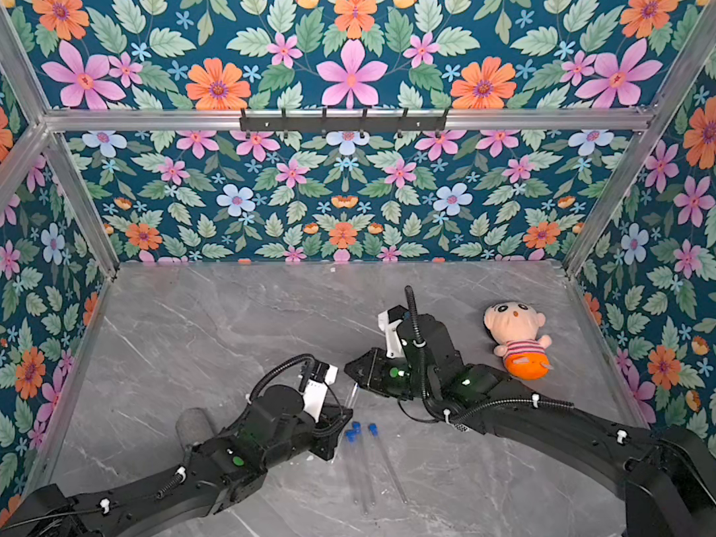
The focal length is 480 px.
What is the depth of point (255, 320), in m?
1.125
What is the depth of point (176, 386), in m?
1.015
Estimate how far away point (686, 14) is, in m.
0.823
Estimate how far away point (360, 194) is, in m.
1.109
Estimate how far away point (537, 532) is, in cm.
83.0
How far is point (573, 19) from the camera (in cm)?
82.4
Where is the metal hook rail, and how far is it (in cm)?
(283, 123), 93.9 cm
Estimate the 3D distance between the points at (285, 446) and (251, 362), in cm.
38.5
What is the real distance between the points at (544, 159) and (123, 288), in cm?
101.2
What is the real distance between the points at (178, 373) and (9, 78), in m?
0.631
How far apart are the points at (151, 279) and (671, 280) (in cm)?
112.9
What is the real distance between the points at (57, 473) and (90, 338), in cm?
34.3
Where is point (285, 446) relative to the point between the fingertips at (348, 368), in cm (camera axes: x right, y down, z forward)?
-10.0, 9.1, -16.0
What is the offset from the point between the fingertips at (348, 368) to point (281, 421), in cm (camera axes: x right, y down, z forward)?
-10.1, 4.2, -21.6
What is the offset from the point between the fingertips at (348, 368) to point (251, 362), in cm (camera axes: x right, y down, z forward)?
-19.8, 1.3, 20.4
